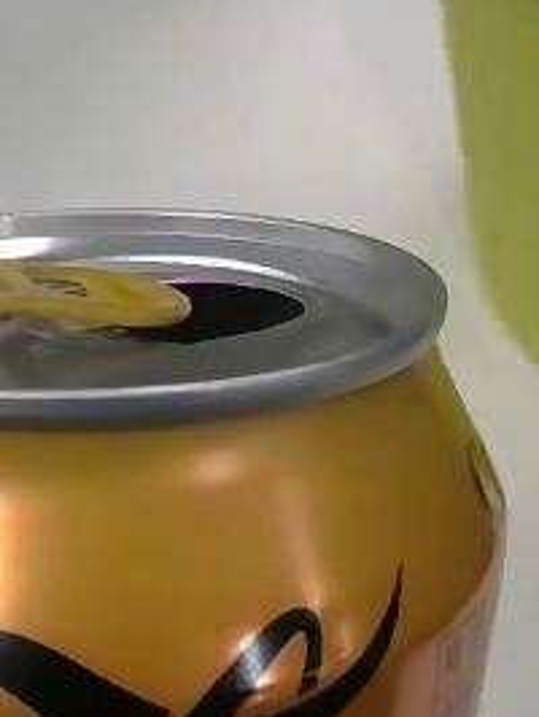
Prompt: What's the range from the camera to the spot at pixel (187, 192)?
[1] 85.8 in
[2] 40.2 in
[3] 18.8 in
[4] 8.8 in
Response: 3

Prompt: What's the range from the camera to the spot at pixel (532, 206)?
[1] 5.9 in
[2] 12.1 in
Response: 2

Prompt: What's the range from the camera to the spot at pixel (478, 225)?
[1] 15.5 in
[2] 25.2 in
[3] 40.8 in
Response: 1

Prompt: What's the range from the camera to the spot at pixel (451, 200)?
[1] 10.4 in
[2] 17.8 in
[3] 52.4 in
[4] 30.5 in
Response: 2

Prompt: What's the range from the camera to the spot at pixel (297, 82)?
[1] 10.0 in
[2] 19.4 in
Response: 2

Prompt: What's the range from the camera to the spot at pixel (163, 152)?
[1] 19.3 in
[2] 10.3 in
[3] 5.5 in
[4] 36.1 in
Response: 1

